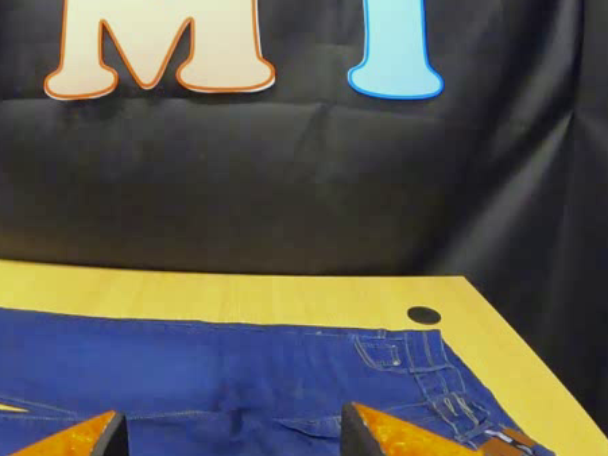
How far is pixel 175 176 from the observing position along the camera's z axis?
66.8cm

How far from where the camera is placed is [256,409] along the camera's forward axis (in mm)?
417

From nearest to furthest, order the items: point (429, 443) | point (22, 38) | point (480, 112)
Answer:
point (429, 443), point (22, 38), point (480, 112)

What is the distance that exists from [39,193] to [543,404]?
2.734ft

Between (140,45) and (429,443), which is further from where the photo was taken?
(140,45)

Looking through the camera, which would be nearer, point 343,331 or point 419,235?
point 343,331

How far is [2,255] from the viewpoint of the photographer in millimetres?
651

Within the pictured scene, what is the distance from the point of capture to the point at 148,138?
2.083ft

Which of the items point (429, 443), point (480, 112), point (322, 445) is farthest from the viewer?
point (480, 112)

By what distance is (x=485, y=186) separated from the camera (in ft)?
2.604

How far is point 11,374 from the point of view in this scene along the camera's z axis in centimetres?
39.2

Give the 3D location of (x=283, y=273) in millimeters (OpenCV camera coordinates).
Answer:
(-35, 92, 776)

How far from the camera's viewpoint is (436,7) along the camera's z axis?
645 mm

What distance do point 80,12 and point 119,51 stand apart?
10.2 centimetres

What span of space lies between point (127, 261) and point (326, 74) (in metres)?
0.494

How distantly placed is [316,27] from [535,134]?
0.494m

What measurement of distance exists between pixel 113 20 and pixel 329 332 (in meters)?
0.612

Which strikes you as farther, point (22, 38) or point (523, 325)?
point (523, 325)

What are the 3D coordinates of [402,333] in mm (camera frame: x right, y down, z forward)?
(141, 166, 580)

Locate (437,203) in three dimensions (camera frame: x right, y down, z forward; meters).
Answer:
(0.252, -0.052, 0.785)

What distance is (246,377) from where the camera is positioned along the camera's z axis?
1.529 feet

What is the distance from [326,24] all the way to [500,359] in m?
0.622

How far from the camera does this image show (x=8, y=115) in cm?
56.3
